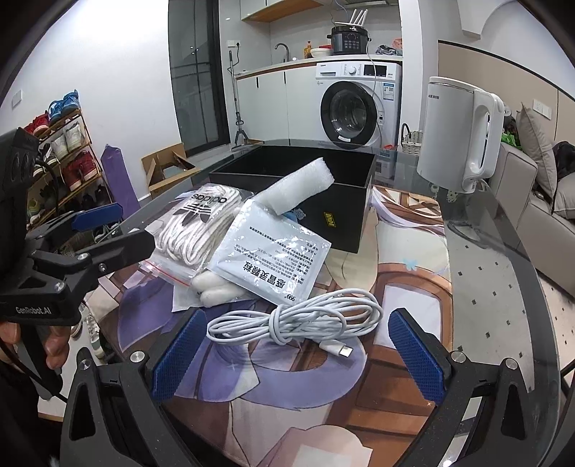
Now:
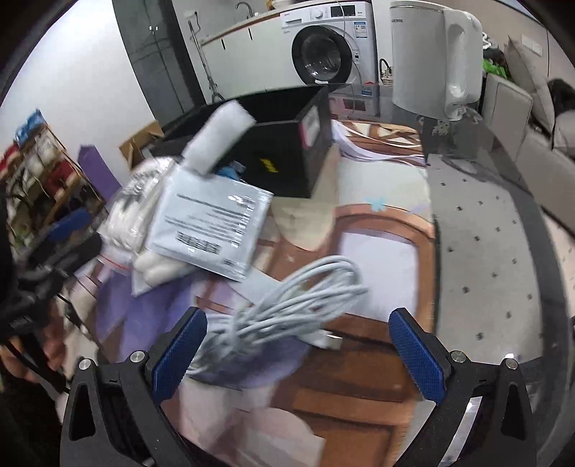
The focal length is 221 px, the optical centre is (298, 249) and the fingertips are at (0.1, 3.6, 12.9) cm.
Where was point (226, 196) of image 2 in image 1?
[294, 239]
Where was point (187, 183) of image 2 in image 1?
[259, 218]
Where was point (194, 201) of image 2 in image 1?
[266, 236]
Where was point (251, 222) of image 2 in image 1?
[313, 265]
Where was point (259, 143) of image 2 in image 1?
[324, 198]
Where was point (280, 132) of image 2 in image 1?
[347, 193]
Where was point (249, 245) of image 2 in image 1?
[309, 286]
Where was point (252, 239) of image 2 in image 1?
[312, 280]
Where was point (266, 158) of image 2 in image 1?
[329, 212]
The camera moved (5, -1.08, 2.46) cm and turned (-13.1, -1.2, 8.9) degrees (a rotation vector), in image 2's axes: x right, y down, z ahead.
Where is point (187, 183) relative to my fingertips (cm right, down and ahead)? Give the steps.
In image 1: (259, 218)
Lens distortion: too large to triangulate
Depth by eye ≈ 14.9 cm
Right of the camera ≈ -8.5 cm
Down from the camera ≈ -5.1 cm
From the fingertips = (right, down, depth) − fingertips = (-8.5, -5.1, 14.9) − (0.1, 3.6, 12.9) = (-8.6, -8.7, 2.0) cm
If I closed now, would that point be between the fingertips? no
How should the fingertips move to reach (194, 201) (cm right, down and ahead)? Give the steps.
In image 1: (266, 236)
Lens distortion: too large to triangulate
Depth by eye ≈ 14.9 cm
Right of the camera ≈ -7.7 cm
Down from the camera ≈ -3.6 cm
From the fingertips = (right, down, depth) − fingertips = (-7.7, -3.6, 14.9) − (0.1, 3.6, 12.9) = (-7.8, -7.2, 2.0) cm
If I closed now, would that point be between the fingertips? no
